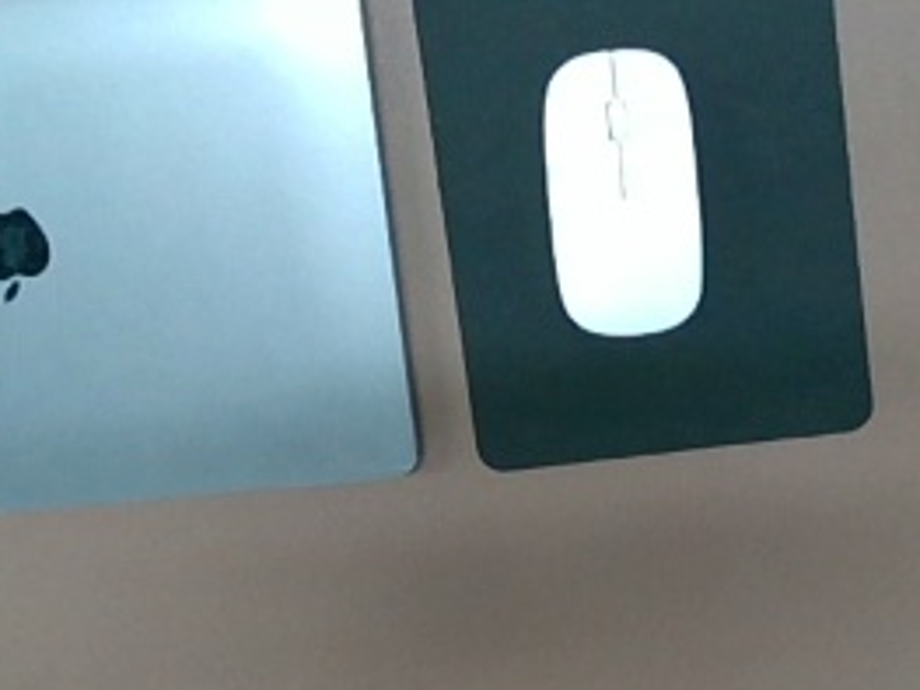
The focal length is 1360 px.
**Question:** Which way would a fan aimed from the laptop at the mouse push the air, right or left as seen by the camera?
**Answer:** right

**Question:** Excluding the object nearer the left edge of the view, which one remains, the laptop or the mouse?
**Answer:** the mouse

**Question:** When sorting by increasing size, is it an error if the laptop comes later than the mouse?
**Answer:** no

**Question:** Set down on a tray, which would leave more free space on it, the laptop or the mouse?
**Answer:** the mouse

